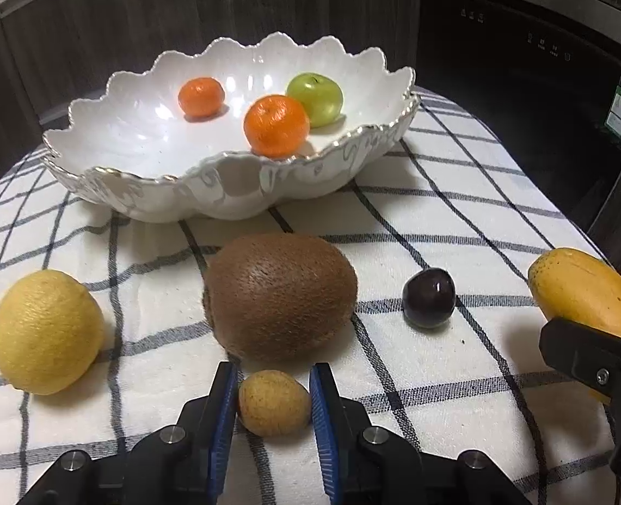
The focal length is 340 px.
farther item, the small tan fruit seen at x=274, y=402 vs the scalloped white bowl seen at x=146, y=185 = the scalloped white bowl
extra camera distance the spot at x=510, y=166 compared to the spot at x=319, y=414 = 18 cm
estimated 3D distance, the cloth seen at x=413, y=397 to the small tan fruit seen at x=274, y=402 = 7 cm
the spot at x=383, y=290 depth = 17 cm
